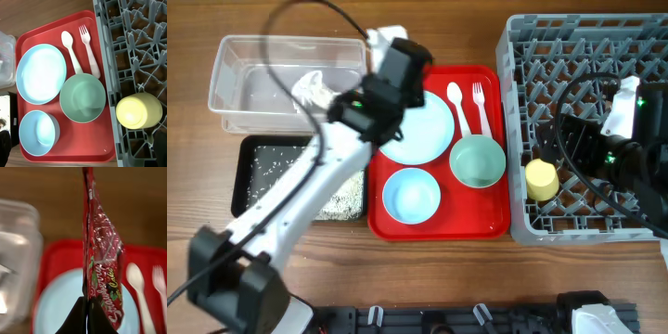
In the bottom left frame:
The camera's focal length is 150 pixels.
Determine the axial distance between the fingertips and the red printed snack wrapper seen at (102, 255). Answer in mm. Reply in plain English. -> 36 millimetres.
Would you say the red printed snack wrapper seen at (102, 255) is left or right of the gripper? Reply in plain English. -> For the red printed snack wrapper seen at (102, 255), it's right.
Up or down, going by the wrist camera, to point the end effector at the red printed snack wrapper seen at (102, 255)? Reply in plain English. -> Move the hand up.
